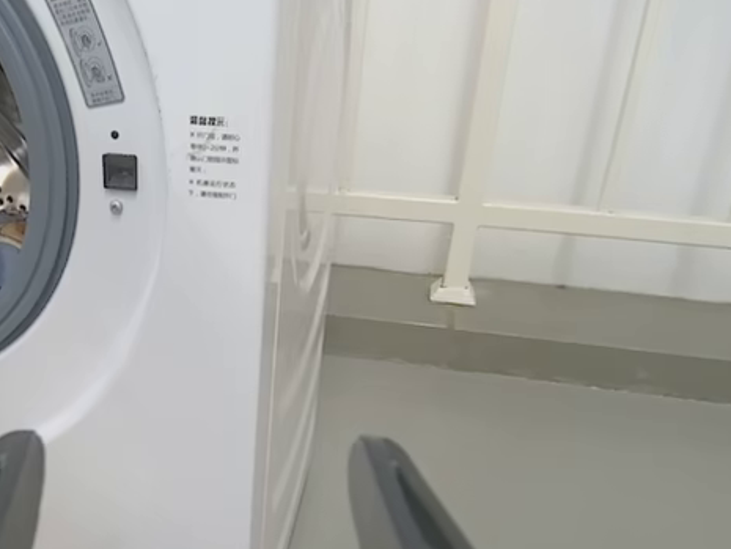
Input: How far is the spot at pixel x=319, y=501 from the washing machine near x=205, y=283 (millimetres)? Leave out the unit.
Output: 500
Input: How far is the washing machine near x=205, y=283 from me, looking through this camera (millimetres)? Leave out the unit.
Output: 449
Input: What's the distance to the spot at pixel x=719, y=334 from the camera position (millimetres)? Leave out the unit.
Output: 1268
Input: Give me the range from the camera to the spot at pixel x=508, y=170. (in millimetres) Leave out the unit.
Output: 1238
Input: How far into the scene is the spot at pixel x=568, y=340, counting from the camera (millimetres)? Leave out the unit.
Output: 1186
Input: Which one's further back, the spot at pixel x=593, y=3 or the spot at pixel x=319, y=501?
Output: spot at pixel x=593, y=3
Input: Please verify whether the lens is less than 800 millimeters from the spot at pixel x=522, y=239.
Output: Nope
